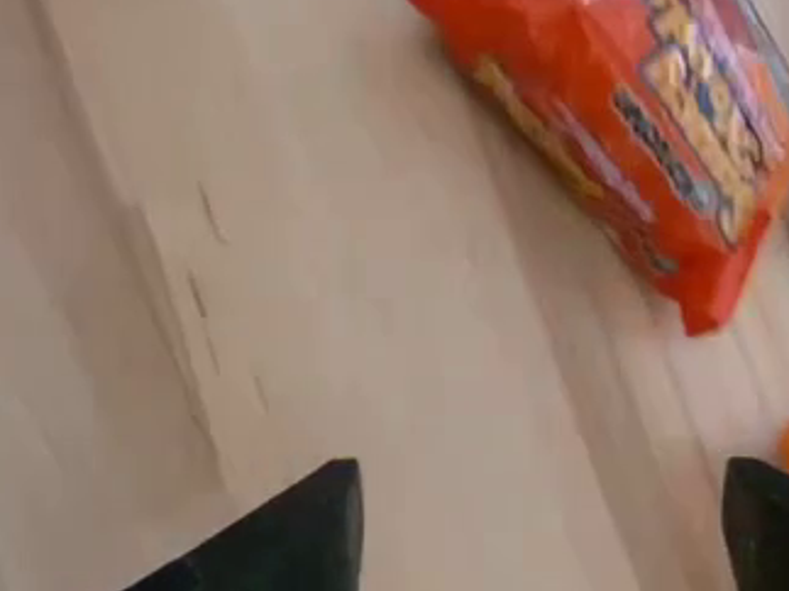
### I want to touch the orange-red packet near <599, 25>. How should I move, in my own frame? Use millimeters. Tell me briefly.
The orange-red packet near <599, 25> is 25 mm to the right, 64 mm up and 155 mm forward.

